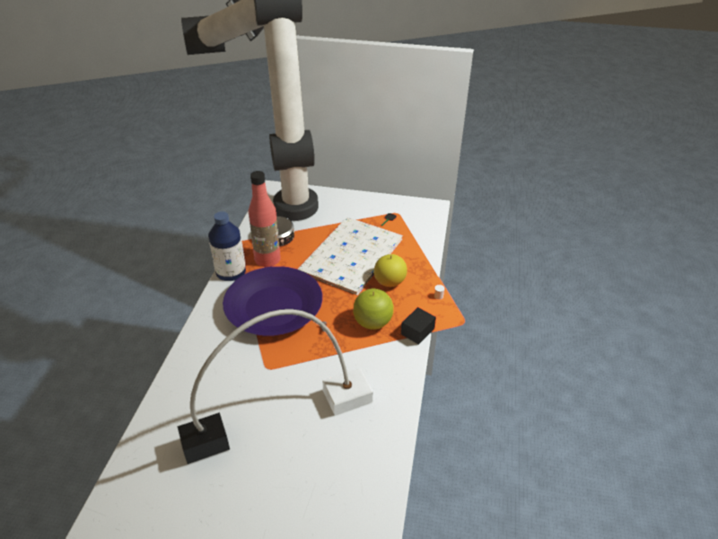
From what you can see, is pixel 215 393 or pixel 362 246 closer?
pixel 215 393

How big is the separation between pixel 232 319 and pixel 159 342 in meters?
1.33

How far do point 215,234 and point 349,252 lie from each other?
314mm

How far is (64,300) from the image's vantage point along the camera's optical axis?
8.711 feet

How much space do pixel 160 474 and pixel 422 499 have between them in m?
1.16

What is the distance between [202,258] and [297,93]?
161.6 centimetres

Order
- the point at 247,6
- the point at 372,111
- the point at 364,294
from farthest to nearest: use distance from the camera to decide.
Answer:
the point at 372,111
the point at 247,6
the point at 364,294

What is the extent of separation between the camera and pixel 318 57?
1615 millimetres

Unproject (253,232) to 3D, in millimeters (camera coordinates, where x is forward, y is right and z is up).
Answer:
(1369, -233, 82)

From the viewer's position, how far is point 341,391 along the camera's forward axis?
1.12 m

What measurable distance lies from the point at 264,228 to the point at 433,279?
0.40 m

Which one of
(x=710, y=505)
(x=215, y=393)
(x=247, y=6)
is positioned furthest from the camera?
(x=710, y=505)

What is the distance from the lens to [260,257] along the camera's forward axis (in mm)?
1410

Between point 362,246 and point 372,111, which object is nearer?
point 362,246

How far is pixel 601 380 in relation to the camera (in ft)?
7.69

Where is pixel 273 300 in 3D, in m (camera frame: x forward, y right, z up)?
(1.339, -0.185, -0.067)

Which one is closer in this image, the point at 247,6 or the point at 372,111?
the point at 247,6

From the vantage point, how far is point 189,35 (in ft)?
4.95

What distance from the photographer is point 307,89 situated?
66.19 inches

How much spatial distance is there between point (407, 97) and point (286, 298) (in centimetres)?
66.4

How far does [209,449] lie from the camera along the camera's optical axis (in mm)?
1043

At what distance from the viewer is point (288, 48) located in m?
1.35

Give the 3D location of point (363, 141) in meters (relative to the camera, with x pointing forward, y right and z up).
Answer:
(1.753, 0.011, 0.362)
